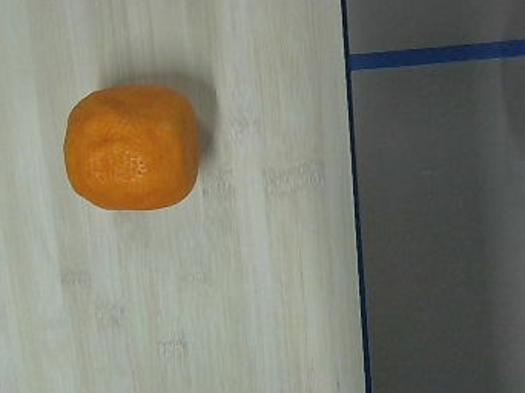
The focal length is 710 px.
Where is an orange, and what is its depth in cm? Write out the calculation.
Position in the image: (129, 142)
Endpoints: (63, 148), (198, 148)
Apparent size = 198 - 63 = 135 px
Real size ≈ 7.3 cm
Distance from the camera = focal length × real size / apparent size = 710 × 7.3 / 135 = 38.4 cm
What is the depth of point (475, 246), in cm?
46.2
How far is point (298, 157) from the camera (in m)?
0.440
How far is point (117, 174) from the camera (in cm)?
37.9
